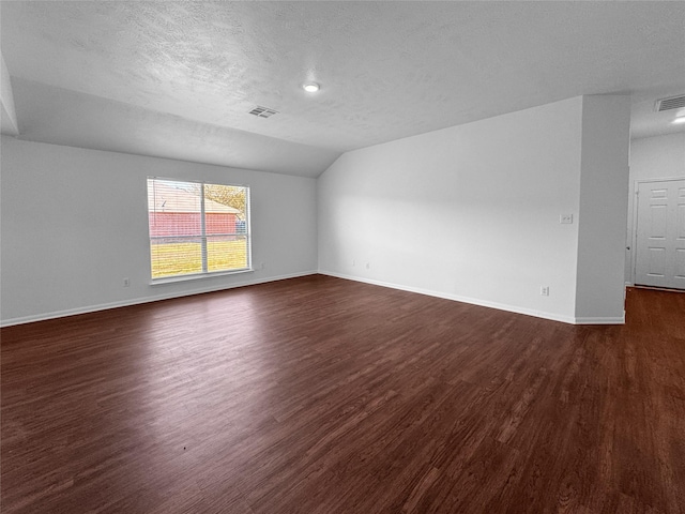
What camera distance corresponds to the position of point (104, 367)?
2779 millimetres

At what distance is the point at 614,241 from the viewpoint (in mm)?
3797

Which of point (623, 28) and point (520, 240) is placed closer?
point (623, 28)

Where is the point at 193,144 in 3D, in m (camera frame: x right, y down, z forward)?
(-2.45, -1.85, 4.96)

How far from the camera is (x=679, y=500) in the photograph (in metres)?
1.43

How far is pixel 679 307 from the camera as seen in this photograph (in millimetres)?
4551

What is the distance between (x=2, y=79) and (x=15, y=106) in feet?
2.79

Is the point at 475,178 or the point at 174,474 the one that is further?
the point at 475,178

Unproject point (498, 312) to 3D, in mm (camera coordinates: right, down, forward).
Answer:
(2267, 802, 4402)

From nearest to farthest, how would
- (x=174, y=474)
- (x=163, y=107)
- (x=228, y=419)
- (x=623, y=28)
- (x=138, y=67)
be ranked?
(x=174, y=474)
(x=228, y=419)
(x=623, y=28)
(x=138, y=67)
(x=163, y=107)

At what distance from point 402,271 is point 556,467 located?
14.1ft

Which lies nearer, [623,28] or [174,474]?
[174,474]

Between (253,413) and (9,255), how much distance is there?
4.30 m

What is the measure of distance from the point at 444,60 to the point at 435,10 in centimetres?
75

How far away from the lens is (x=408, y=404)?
7.23 ft

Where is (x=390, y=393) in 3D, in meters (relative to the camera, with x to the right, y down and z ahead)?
(0.37, 1.06, 2.35)

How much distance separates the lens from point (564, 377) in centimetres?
257

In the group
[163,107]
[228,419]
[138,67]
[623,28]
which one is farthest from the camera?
[163,107]

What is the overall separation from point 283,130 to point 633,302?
6335mm

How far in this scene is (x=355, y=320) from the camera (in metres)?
4.10

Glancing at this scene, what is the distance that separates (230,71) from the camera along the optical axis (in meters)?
2.99

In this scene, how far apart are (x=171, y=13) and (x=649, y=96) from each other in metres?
5.29

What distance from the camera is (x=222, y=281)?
610 centimetres
